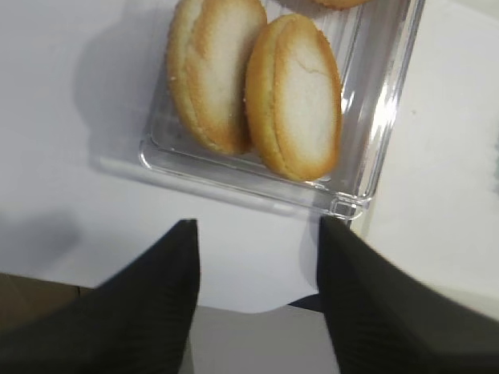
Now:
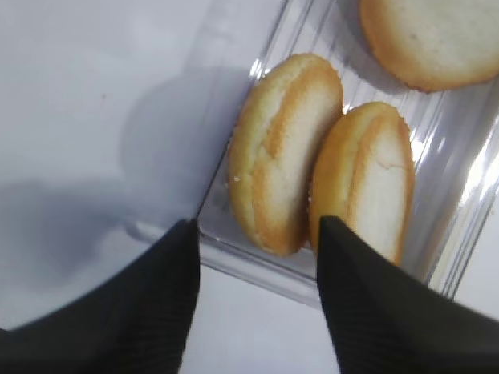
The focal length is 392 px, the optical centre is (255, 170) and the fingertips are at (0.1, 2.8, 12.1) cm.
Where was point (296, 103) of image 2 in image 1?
[217, 12]
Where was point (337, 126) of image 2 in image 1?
[259, 36]
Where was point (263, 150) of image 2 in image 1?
[192, 48]
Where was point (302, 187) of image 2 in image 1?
[237, 92]
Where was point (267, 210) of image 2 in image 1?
[206, 107]
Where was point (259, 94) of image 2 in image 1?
[182, 4]
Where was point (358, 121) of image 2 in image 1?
[274, 26]
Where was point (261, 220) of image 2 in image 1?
[201, 115]
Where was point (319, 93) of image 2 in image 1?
[240, 7]
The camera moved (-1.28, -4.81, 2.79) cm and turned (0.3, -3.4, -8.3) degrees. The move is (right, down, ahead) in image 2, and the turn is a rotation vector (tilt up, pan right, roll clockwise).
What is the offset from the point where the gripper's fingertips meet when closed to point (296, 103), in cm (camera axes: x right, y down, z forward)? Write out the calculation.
In image 1: (217, 12)
Lens distortion: small
With the camera's turn undone = (217, 12) rotated by (-0.3, 3.4, 8.3) degrees = (263, 13)
Disparity in y = 13 - 103 = -90 px
Pixels from centre = 13 - 170 = -157 px
Depth = (focal length * move down - pixels from centre * move ahead) / disparity = (392 * (-4.81) - (-157) * 2.79) / (-90) = (-1885.52 - (-438.03)) / (-90) = -1447.49 / (-90) = 16.1 cm
Right of the camera = (x - centre x) * depth / focal length = (296 - 255) * 16.1 / 392 = 1.7 cm
Down from the camera = (y - centre y) * depth / focal length = (103 - 170) * 16.1 / 392 = -2.8 cm
From the fingertips = (right, down, depth) - fingertips = (1.7, -2.8, 16.1) - (0.1, 2.8, 12.1) = (1.6, -5.6, 4.0) cm
Between the fingers? no
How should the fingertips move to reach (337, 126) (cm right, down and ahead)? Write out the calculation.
In image 1: (259, 36)
Lens distortion: small
With the camera's turn undone = (259, 36) rotated by (-0.3, 3.4, 8.3) degrees = (301, 41)
Disparity in y = 41 - 126 = -85 px
Pixels from centre = 41 - 170 = -129 px
Depth = (focal length * move down - pixels from centre * move ahead) / disparity = (392 * (-4.81) - (-129) * 2.79) / (-85) = (-1885.52 - (-359.91)) / (-85) = -1525.61 / (-85) = 17.9 cm
Right of the camera = (x - centre x) * depth / focal length = (337 - 255) * 17.9 / 392 = 3.7 cm
Down from the camera = (y - centre y) * depth / focal length = (126 - 170) * 17.9 / 392 = -2.0 cm
From the fingertips = (right, down, depth) - fingertips = (3.7, -2.0, 17.9) - (0.1, 2.8, 12.1) = (3.6, -4.8, 5.8) cm
Between the fingers? no
